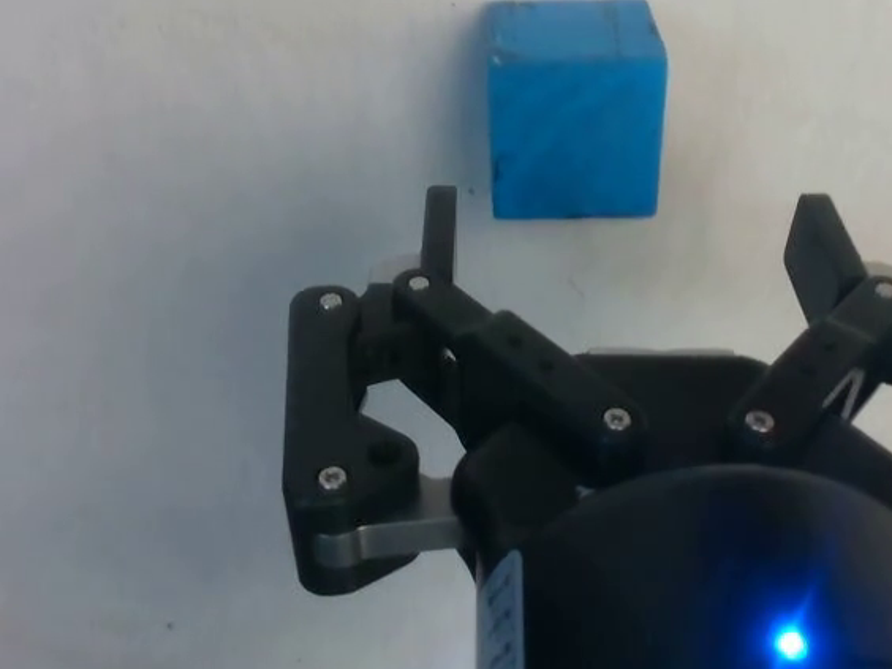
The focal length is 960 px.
depth of the blue cube (centimeters): 26
the blue cube span across (centimeters): 5
